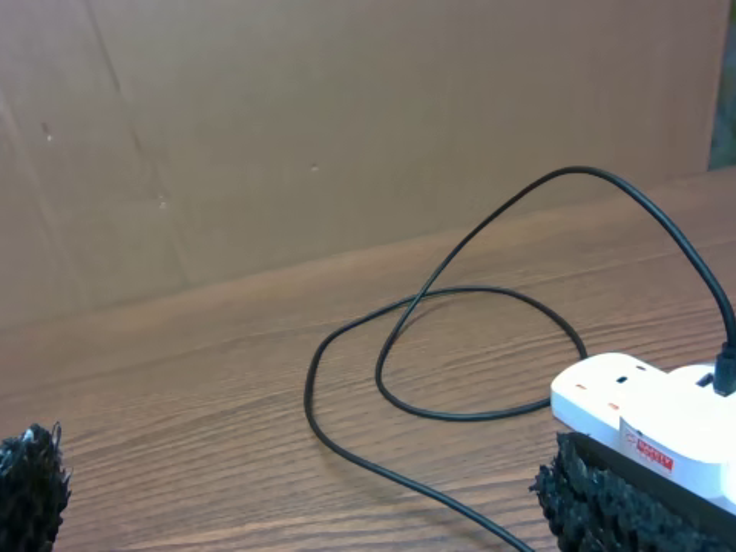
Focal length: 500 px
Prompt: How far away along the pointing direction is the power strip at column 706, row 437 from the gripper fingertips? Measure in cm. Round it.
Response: about 10 cm

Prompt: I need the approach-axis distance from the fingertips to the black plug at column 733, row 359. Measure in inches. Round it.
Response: about 5 in

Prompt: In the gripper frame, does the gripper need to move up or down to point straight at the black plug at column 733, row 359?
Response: down

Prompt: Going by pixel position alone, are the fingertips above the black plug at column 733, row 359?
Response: no

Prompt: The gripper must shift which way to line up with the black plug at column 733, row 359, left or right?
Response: right

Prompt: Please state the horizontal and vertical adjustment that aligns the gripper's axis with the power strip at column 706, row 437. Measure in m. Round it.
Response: 0.18 m right / 0.09 m down

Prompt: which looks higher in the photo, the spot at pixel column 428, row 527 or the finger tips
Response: the finger tips

